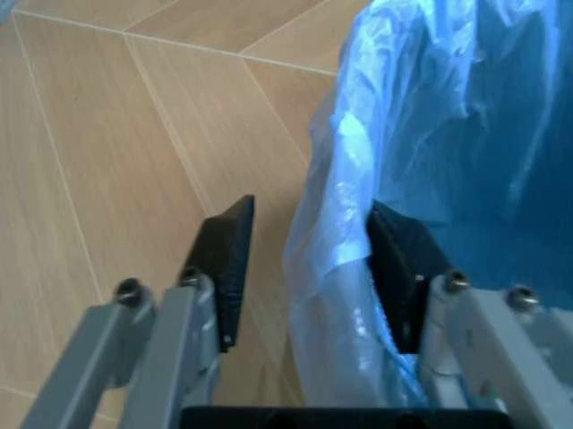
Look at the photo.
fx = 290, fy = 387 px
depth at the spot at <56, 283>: 319mm
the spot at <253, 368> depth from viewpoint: 294mm
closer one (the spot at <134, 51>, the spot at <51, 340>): the spot at <51, 340>
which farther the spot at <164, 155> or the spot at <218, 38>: the spot at <218, 38>
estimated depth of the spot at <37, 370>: 291mm
